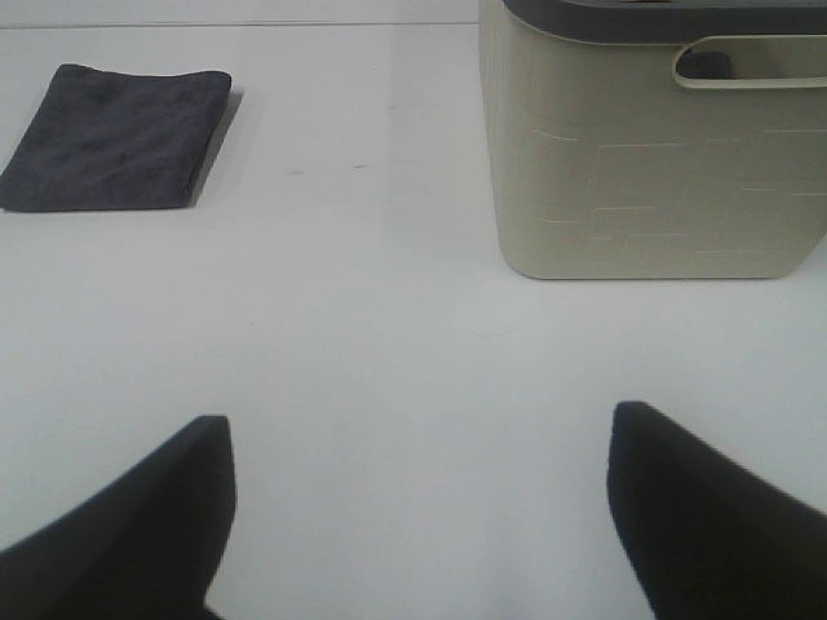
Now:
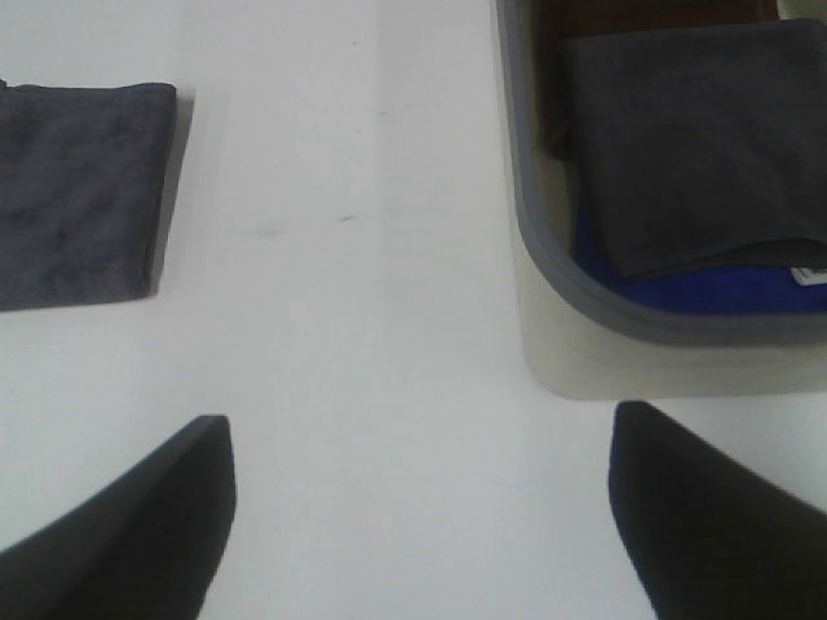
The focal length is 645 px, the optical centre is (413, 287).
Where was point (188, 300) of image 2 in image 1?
[220, 211]
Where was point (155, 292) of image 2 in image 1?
[193, 205]
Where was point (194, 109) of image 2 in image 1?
[242, 100]
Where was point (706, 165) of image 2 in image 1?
hidden
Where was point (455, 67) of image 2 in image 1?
[449, 85]
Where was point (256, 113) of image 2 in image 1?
[290, 104]
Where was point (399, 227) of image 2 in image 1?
[401, 173]
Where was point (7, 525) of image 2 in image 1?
[34, 355]
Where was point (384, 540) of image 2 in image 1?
[376, 372]
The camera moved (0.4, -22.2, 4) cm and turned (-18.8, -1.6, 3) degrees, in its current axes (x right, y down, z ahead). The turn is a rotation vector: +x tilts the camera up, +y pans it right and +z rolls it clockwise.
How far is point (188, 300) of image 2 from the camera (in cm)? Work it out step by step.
In image 1: (220, 211)
Lens distortion: small
Without the rotation = (220, 211) rotated by (18.8, 1.6, -3) degrees = (212, -8)
Disparity in y = -8 - 300 = -308 px
Pixels from centre = -8 - 287 = -295 px
Depth = (focal length · move down - pixels from centre · move ahead) / disparity = (645 · (-22.2) - (-295) · 4) / (-308) = (-14319 - (-1180)) / (-308) = -13139 / (-308) = 42.7 cm
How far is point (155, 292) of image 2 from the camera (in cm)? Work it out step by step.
In image 1: (193, 205)
Lens distortion: small
Without the rotation = (193, 205) rotated by (18.8, 1.6, -3) degrees = (182, -13)
Disparity in y = -13 - 292 = -305 px
Pixels from centre = -13 - 287 = -300 px
Depth = (focal length · move down - pixels from centre · move ahead) / disparity = (645 · (-22.2) - (-300) · 4) / (-305) = (-14319 - (-1200)) / (-305) = -13119 / (-305) = 43.0 cm
